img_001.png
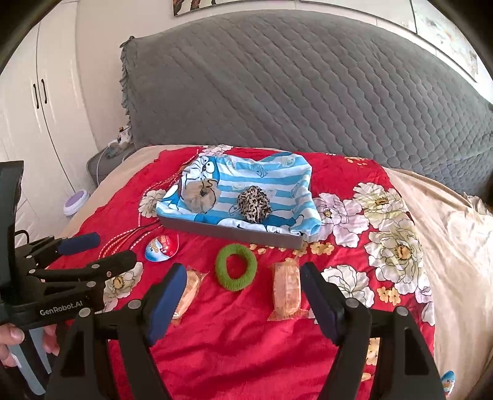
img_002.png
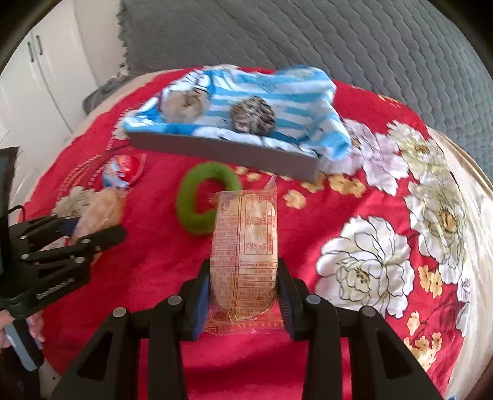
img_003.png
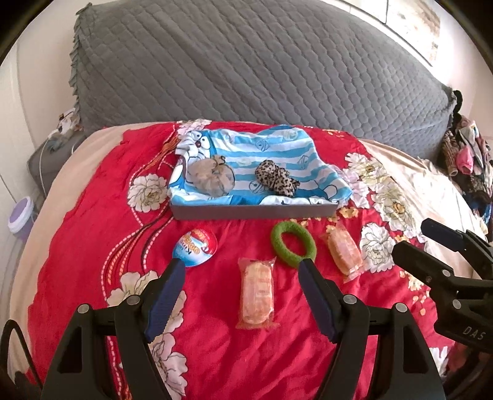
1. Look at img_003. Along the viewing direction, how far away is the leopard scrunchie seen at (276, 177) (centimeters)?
34.5
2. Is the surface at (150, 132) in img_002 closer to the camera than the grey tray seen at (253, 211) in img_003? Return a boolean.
True
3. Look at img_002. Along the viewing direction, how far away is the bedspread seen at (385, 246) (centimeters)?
14.5
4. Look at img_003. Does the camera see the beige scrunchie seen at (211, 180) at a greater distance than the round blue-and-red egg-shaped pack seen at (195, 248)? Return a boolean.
True
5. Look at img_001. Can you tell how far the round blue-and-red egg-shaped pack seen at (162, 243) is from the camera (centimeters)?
31.9
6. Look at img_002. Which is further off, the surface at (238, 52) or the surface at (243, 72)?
surface at (238, 52)
